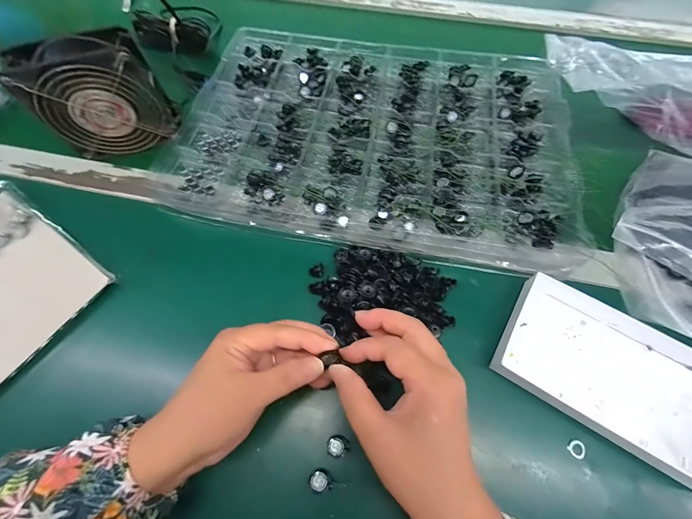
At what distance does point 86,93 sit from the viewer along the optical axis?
33.4 cm

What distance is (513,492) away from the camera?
0.833 feet

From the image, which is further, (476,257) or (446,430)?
(476,257)

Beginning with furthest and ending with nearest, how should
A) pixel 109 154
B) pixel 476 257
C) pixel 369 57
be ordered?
pixel 369 57 → pixel 109 154 → pixel 476 257

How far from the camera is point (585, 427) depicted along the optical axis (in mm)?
263

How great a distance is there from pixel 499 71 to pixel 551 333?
0.350 meters

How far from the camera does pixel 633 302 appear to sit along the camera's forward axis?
0.288m

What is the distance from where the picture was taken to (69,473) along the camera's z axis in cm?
18.9

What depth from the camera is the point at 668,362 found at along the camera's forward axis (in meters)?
0.287

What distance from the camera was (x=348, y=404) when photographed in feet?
0.660

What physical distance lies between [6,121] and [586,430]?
0.781 meters

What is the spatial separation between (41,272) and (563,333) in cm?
53.9

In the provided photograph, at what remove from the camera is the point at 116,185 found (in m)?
0.377

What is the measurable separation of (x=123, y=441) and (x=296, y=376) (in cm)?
11.2

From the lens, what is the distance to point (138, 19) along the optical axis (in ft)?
1.615

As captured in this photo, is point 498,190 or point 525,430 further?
point 498,190

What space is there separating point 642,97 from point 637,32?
194mm

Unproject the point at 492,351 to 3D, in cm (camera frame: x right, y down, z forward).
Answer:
(13.4, 8.4, 29.3)

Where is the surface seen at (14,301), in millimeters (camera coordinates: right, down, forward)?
(-351, 44, 339)

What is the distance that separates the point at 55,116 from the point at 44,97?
0.082 ft

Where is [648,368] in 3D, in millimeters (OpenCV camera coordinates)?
(271, 98, 287)

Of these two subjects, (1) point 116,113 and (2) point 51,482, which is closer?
(2) point 51,482

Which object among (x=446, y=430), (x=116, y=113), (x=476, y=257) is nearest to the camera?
(x=446, y=430)
